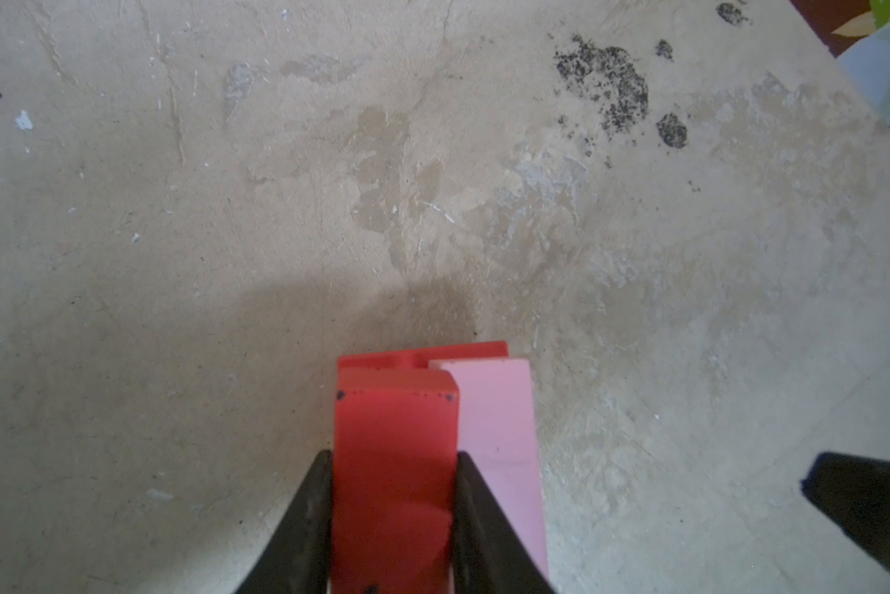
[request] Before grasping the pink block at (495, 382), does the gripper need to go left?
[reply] No.
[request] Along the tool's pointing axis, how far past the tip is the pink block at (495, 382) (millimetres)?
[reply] 21 mm.
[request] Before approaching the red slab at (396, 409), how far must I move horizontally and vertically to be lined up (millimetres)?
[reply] Right 2 mm; up 24 mm.
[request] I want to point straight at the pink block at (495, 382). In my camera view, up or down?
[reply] Up.
